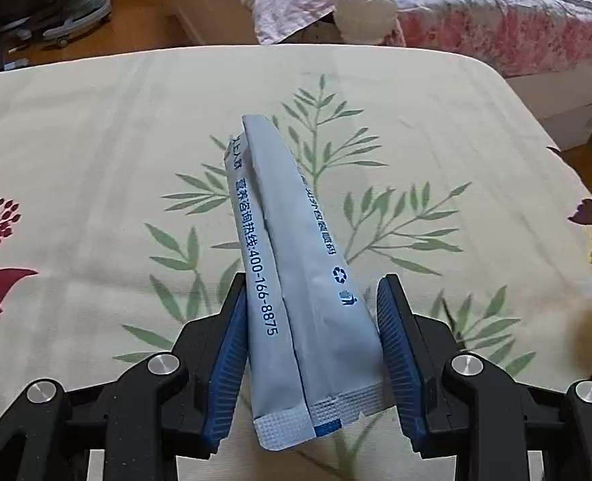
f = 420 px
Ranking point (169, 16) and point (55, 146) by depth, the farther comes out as point (169, 16).
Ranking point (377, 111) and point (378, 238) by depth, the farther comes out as point (377, 111).
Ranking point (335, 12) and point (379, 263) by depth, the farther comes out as point (335, 12).
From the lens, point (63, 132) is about 10.1 inches away.
